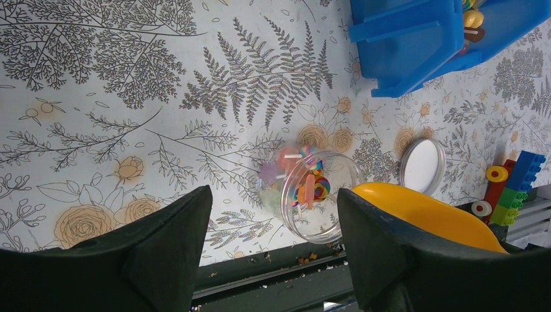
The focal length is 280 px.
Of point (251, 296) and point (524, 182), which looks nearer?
point (251, 296)

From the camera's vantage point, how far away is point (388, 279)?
0.265 ft

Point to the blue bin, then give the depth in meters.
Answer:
(402,39), 0.243 meters

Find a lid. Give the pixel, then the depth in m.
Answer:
(422, 166), 0.387 m

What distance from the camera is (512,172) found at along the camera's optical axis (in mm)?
452

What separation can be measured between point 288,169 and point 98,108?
0.165 meters

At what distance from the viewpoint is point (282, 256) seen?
32.8 centimetres

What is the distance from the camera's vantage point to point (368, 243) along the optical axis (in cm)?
9.8

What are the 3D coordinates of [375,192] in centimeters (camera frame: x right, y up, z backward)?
(8.6, -2.9, -24.2)

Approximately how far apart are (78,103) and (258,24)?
157mm

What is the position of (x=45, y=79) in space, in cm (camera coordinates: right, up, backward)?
(-15.7, 5.4, -18.8)

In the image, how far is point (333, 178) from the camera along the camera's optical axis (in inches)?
12.52

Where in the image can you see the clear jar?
(318,205)

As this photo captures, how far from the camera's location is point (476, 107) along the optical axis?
0.427 metres

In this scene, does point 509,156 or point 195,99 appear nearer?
point 195,99

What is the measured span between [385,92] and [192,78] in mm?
182

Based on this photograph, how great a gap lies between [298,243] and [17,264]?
29.2 cm

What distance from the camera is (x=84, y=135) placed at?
0.204 meters

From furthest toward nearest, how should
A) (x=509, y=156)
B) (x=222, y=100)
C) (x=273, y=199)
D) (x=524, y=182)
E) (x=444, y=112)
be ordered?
(x=509, y=156) → (x=524, y=182) → (x=444, y=112) → (x=273, y=199) → (x=222, y=100)

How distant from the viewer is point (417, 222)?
8.86 inches

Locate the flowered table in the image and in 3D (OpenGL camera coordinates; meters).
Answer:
[98,97], at (-0.131, 0.045, -0.204)
